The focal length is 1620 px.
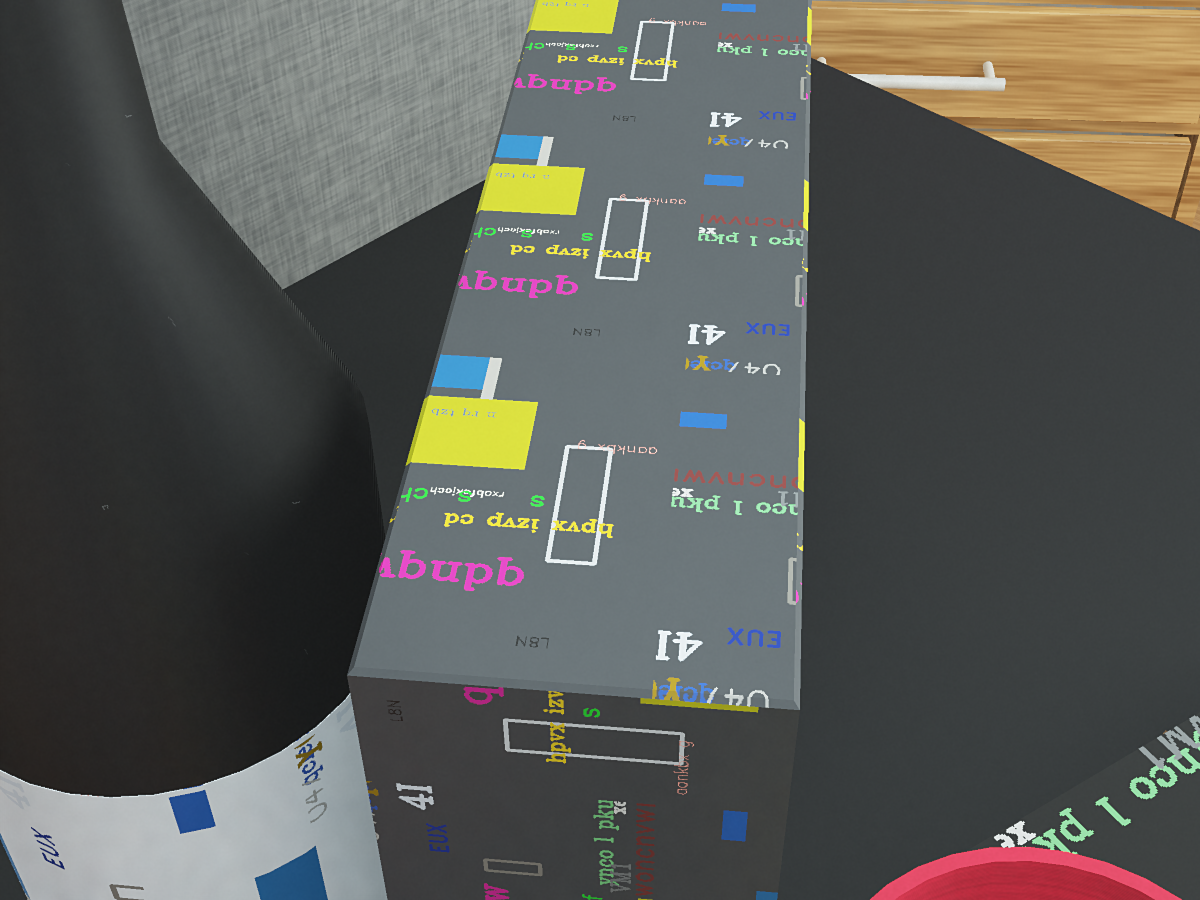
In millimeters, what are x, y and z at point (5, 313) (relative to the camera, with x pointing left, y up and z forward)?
(75, 17, 205)

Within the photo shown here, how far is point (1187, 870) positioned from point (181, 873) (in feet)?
0.757

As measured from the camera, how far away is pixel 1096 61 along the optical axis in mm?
1325

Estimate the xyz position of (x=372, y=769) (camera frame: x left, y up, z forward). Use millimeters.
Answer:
(30, -42, 212)

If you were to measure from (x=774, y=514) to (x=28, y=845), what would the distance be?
0.448ft

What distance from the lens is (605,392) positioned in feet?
0.775

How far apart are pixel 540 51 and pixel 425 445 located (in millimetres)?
112

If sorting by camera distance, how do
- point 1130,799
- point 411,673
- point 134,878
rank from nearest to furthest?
1. point 411,673
2. point 134,878
3. point 1130,799

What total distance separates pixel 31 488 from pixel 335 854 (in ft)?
0.311

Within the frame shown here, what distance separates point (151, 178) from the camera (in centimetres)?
21.0

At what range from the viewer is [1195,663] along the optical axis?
1.489 ft

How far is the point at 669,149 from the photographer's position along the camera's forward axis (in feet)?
0.932

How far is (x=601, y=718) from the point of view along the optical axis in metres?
0.199

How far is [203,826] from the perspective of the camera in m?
0.252

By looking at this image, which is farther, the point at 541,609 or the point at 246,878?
the point at 246,878

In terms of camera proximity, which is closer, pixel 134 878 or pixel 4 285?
pixel 4 285

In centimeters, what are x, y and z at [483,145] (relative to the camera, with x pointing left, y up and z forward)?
(4.5, 11.8, 62.6)

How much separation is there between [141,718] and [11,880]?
204 mm

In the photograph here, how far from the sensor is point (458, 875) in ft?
0.744

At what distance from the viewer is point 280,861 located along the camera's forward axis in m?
0.267

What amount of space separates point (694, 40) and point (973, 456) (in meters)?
0.242

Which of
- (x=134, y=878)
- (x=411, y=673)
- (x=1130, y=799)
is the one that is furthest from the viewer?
(x=1130, y=799)
